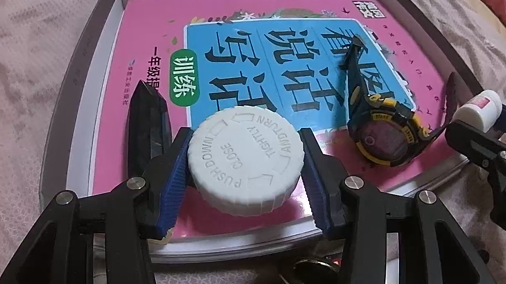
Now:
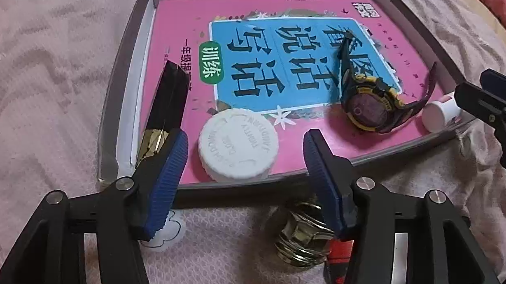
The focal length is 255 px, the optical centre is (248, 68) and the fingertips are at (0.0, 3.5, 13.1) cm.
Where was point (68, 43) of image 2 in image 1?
[27, 54]
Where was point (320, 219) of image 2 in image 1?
out of view
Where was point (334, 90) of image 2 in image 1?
[338, 111]
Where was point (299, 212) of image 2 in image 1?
[295, 282]
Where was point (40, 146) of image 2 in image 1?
out of view
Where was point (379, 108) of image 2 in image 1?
[398, 138]
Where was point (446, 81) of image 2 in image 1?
[463, 93]
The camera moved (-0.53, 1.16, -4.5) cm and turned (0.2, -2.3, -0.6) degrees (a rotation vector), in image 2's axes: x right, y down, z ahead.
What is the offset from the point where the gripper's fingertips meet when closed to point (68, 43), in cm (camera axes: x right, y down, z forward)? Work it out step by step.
In image 1: (27, 54)
Lens distortion: too large to triangulate
Depth ~ 21.6 cm
Right of the camera ~ -18.6 cm
Down from the camera ~ -2.6 cm
From the fingertips = (right, down, depth) - fingertips = (-18.6, -2.6, 21.6) - (0.0, 3.5, 13.1) = (-18.6, -6.1, 8.5) cm
Between the fingers? no
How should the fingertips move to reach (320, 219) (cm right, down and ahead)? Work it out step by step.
In image 1: out of view, so can't triangulate
Depth ~ 11.8 cm
Right of the camera ~ 4.0 cm
Down from the camera ~ 8.3 cm
From the fingertips = (right, down, depth) - fingertips = (4.0, 8.3, 11.8) - (0.0, 3.5, 13.1) = (4.0, 4.8, -1.3) cm
Between the fingers? no
